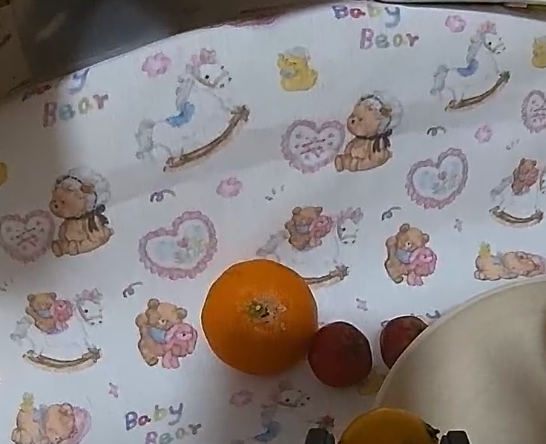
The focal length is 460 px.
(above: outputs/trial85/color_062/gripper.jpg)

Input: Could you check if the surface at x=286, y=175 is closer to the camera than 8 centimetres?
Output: No
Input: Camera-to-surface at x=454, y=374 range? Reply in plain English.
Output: Estimated at 15.5 centimetres.
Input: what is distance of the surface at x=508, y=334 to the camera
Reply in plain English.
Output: I'd say 16.4 centimetres.
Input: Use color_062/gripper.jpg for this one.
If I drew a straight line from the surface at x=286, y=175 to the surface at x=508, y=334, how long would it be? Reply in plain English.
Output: Somewhere around 11.8 centimetres.
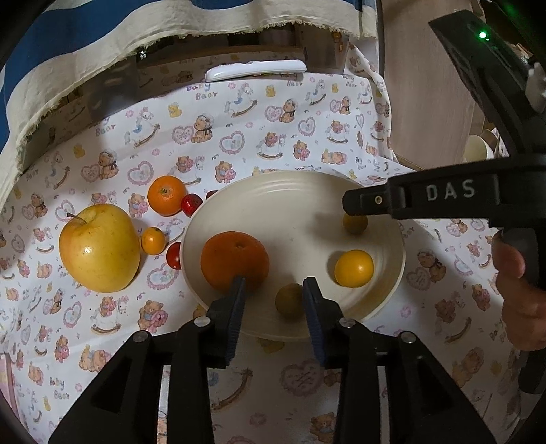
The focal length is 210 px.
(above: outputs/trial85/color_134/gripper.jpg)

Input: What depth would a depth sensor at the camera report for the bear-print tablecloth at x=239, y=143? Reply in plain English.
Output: I'd say 27.6 centimetres.
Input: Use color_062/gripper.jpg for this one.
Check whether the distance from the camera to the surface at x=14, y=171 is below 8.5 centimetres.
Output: No
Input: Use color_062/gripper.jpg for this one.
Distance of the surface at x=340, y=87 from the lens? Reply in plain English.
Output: Depth: 19.1 centimetres.
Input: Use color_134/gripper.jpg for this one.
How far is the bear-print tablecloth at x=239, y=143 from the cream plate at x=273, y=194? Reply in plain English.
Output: Around 10.1 centimetres.
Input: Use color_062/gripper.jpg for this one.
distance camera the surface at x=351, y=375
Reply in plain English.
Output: It's 17.5 centimetres away.
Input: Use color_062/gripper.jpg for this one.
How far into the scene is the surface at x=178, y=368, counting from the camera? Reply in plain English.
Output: Around 20.9 centimetres.
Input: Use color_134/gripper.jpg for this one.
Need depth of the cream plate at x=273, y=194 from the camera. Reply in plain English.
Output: Roughly 23.7 centimetres from the viewpoint.
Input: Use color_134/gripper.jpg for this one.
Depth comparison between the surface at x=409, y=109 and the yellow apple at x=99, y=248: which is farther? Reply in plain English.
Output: The surface at x=409, y=109 is the farther one.
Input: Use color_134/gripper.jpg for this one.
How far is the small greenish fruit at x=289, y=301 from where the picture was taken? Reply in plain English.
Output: Its depth is about 13.3 centimetres.
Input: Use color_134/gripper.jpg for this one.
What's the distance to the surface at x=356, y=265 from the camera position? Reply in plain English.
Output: Roughly 14.6 centimetres from the viewpoint.
